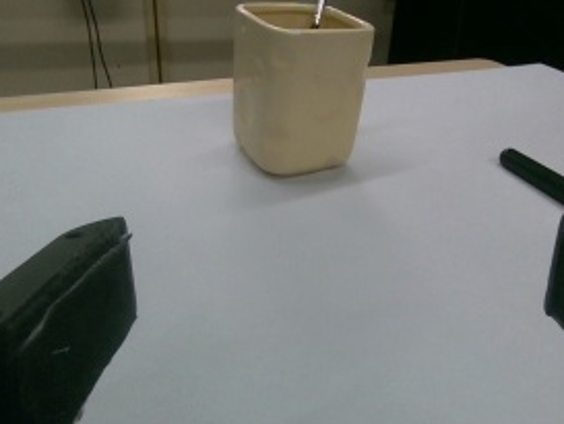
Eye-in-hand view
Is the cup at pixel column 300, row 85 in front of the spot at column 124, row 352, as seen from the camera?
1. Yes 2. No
2

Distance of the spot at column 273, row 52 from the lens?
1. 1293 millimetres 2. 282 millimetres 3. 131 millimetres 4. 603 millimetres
2

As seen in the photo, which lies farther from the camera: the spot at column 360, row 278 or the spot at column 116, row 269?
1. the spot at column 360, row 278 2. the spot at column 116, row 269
1

